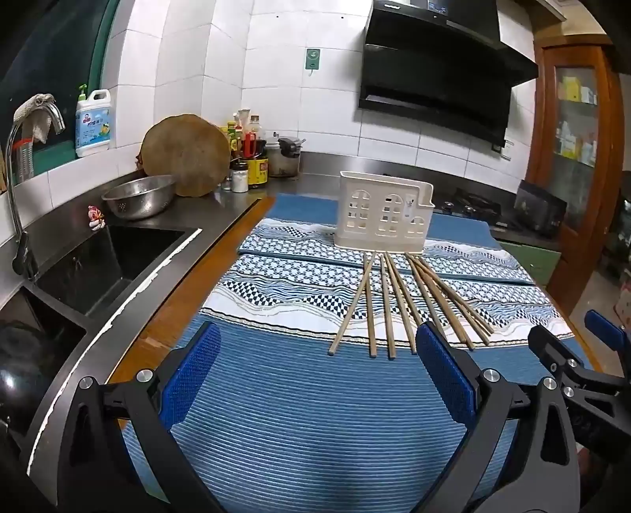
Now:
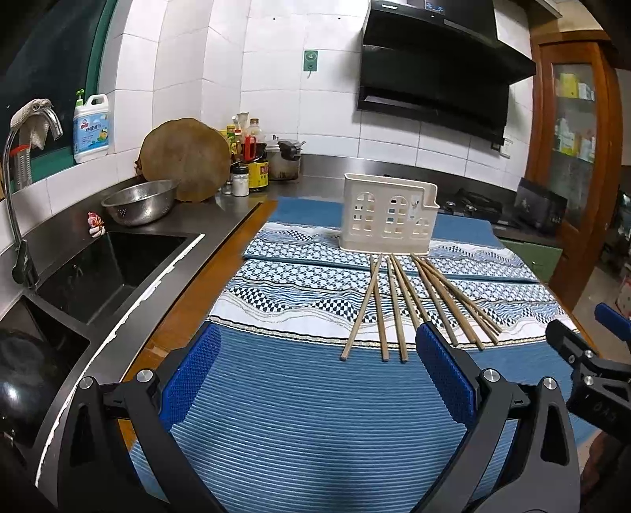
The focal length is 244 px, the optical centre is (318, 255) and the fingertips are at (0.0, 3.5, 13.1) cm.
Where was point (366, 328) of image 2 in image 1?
[355, 324]
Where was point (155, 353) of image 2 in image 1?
[149, 343]
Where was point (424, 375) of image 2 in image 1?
[413, 373]
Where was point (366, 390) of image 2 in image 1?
[353, 385]
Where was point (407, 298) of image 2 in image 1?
[398, 296]
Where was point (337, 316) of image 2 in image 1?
[327, 311]
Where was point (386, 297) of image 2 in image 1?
[378, 294]
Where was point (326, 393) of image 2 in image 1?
[313, 386]
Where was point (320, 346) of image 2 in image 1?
[309, 340]
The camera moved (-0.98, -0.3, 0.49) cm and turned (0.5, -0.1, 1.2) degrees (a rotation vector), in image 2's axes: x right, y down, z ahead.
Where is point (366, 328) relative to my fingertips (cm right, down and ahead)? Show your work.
Match in image 1: (355, 324)
Lens distortion: small
With the camera's turn undone = (355, 324) rotated by (-0.5, 0.1, -1.2) degrees = (357, 326)
Parallax in x = 357 − 366 = -9 px, too small to triangulate
Depth ≈ 30.1 cm
Right of the camera ≈ 6.2 cm
Down from the camera ≈ 9.4 cm
Offset = (right, down, depth) − fingertips = (6.2, 9.4, 30.1) − (0.0, 3.5, 13.1) = (6.2, 5.9, 17.0) cm
Would closing now pinch that exact spot? no
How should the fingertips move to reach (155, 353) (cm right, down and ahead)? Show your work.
Match in image 1: (149, 343)
Lens distortion: too large to triangulate
Depth ≈ 23.3 cm
Right of the camera ≈ -20.0 cm
Down from the camera ≈ 12.0 cm
Offset = (right, down, depth) − fingertips = (-20.0, 12.0, 23.3) − (0.0, 3.5, 13.1) = (-20.0, 8.5, 10.2) cm
Would closing now pinch that exact spot? no
